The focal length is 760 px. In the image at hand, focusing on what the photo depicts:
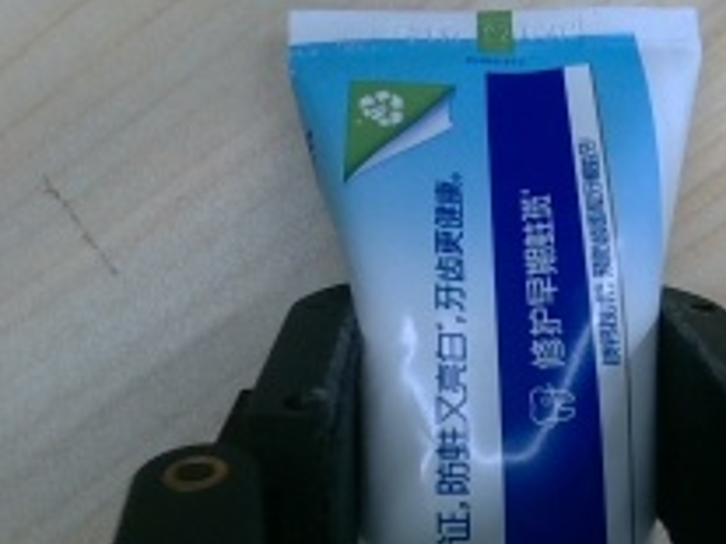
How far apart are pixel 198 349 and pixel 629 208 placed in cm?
6.6

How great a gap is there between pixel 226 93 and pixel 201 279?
1.17 inches

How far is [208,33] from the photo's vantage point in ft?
0.410

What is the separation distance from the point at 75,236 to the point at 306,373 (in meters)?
0.061

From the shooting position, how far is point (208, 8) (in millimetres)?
126

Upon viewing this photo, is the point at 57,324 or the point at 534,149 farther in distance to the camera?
the point at 57,324

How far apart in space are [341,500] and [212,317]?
0.048 meters

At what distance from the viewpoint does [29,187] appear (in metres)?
0.123

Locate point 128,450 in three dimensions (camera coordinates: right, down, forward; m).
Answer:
(-0.034, 0.026, 0.115)

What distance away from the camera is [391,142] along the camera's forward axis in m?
0.091

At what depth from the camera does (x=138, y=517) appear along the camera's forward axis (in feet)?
0.206

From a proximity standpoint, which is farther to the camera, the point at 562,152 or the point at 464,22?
the point at 464,22

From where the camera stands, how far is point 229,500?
0.064 meters

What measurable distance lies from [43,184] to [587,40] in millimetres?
84

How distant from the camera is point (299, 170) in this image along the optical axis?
0.393 feet

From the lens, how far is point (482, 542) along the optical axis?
0.251 feet

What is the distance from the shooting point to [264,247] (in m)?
0.118

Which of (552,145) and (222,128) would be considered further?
(222,128)

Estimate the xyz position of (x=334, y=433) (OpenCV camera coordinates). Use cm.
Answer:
(-0.3, 1.6, 7.3)

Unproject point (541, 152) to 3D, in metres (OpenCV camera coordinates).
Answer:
(0.021, -0.014, 0.086)

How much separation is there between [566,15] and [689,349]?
5.0 cm
